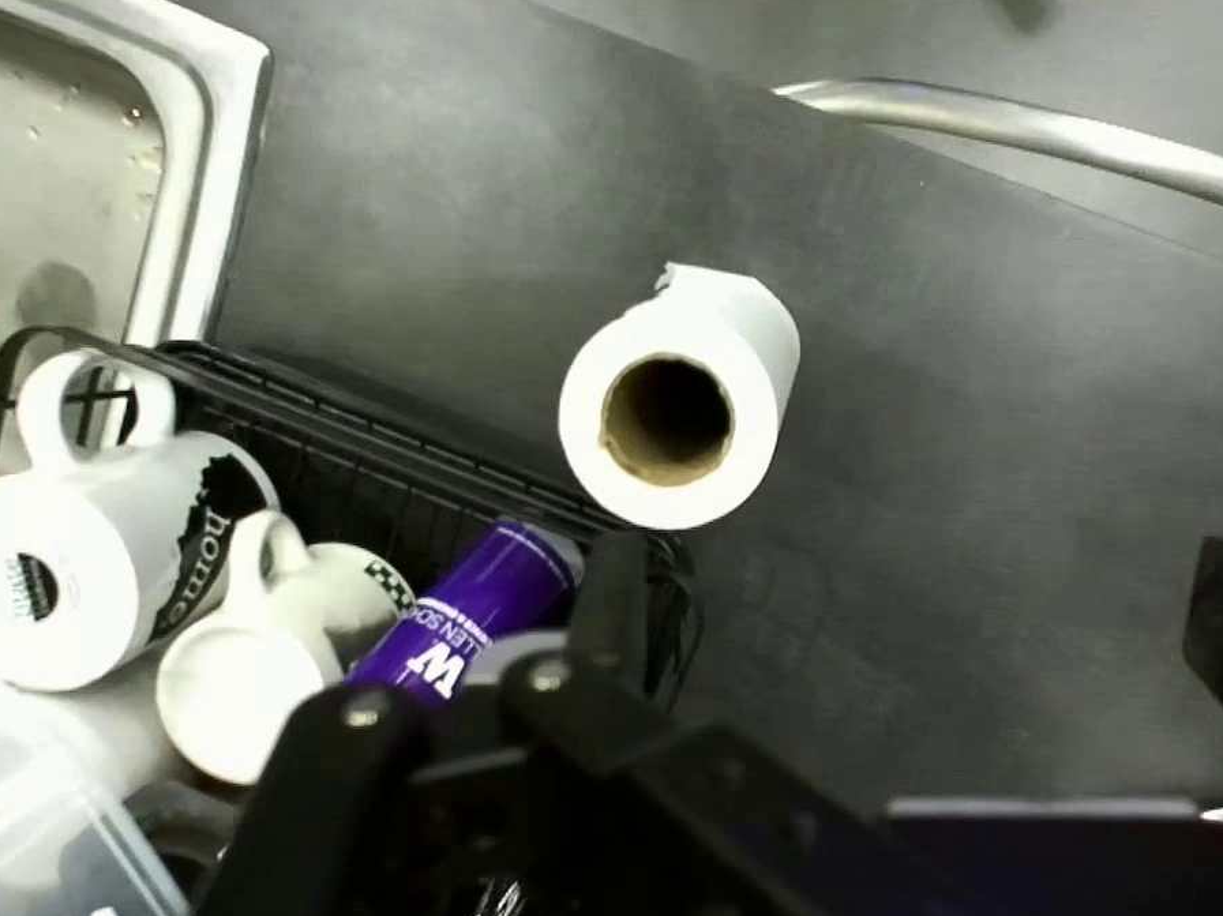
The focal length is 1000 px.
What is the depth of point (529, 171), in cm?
48.9
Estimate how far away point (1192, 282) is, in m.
0.469
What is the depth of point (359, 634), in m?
0.443
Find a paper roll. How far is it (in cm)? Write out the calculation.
Pixel: (664, 417)
Endpoints: (571, 366), (778, 425)
Size in pixels = √((778 - 571)² + (425 - 366)²) = 215 px
True size ≈ 6.4 cm
Depth = focal length · true size / size in pixels = 1000 · 6.4 / 215 = 29.8 cm
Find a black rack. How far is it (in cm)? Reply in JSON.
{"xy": [381, 488], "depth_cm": 50.6}
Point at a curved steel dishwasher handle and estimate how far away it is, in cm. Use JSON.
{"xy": [998, 120], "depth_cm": 53.8}
